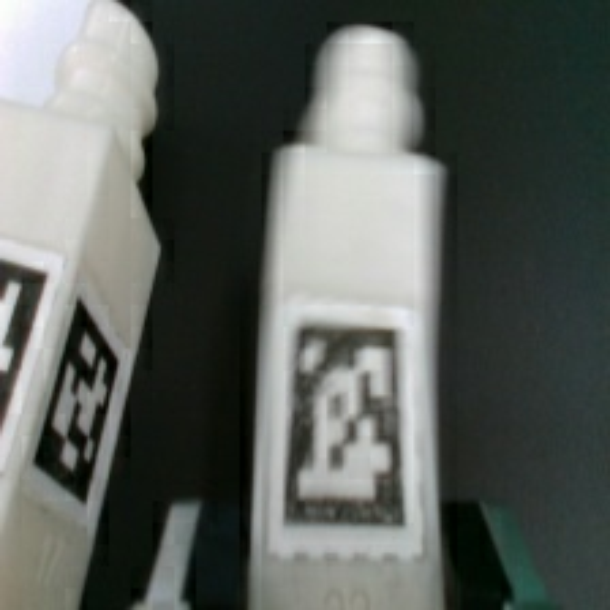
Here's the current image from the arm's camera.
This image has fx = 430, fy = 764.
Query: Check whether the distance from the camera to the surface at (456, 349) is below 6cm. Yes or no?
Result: no
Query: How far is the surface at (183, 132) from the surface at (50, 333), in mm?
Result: 60mm
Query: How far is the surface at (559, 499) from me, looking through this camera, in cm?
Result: 9.9cm
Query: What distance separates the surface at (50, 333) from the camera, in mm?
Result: 82mm
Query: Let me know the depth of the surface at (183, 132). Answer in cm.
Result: 13.1cm
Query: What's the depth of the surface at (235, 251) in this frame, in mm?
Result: 119mm
